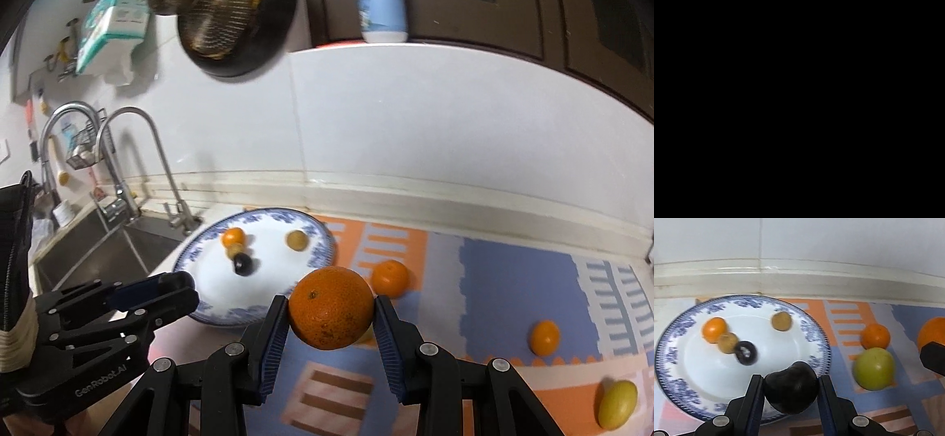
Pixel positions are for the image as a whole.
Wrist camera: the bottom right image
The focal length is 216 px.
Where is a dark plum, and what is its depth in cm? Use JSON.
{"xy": [790, 391], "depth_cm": 10.5}
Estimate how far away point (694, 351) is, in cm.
24.7
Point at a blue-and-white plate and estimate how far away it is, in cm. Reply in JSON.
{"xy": [676, 379], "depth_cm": 20.6}
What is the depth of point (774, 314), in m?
0.289
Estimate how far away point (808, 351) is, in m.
0.263
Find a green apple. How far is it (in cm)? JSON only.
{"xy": [874, 368], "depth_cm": 21.3}
